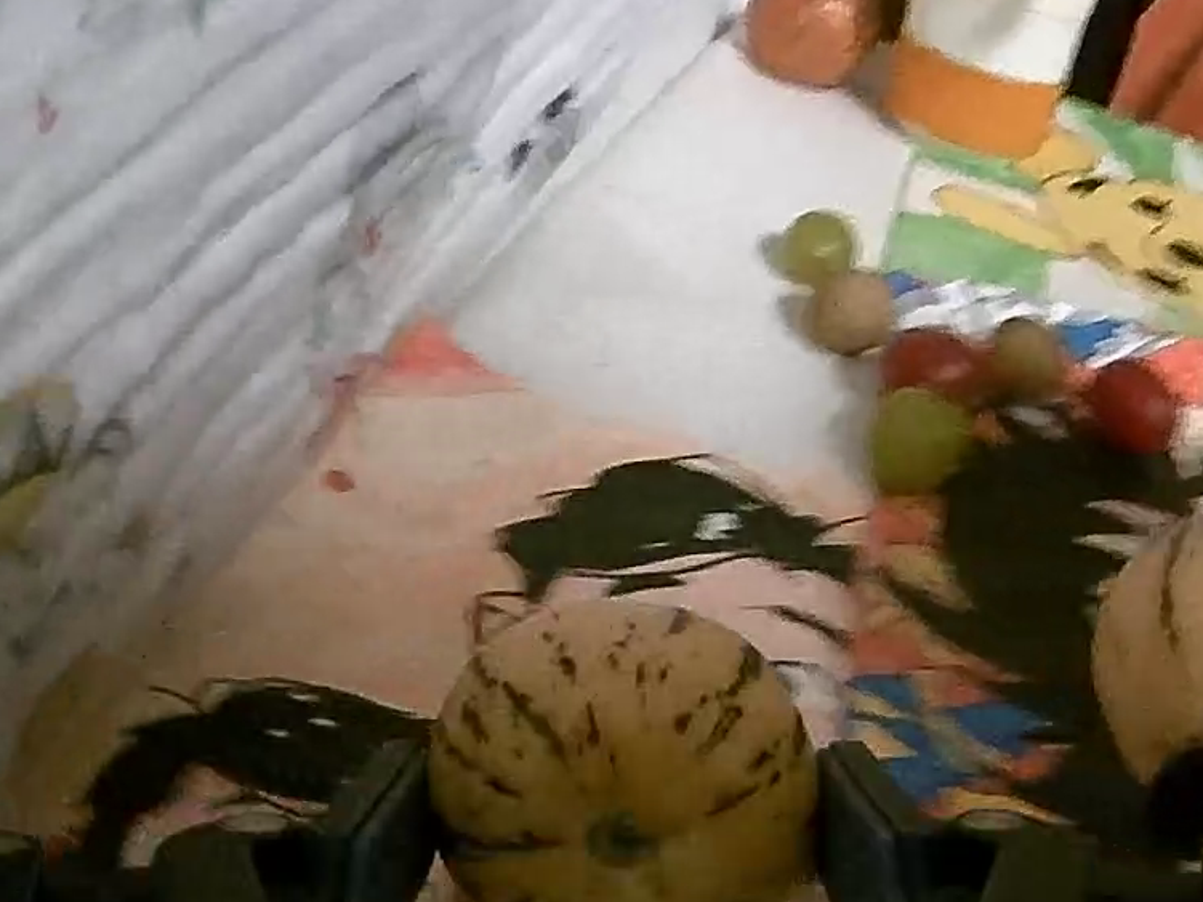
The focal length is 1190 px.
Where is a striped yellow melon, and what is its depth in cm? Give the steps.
Location: (623, 765)
Edges: (430, 785), (816, 785)
Size in the image = 816 - 430 = 386 px
True size ≈ 4.7 cm
Distance = focal length * true size / size in the image = 1190 * 4.7 / 386 = 14.5 cm
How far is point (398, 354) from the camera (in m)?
0.279
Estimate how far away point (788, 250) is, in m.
0.378
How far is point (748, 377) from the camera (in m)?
0.332
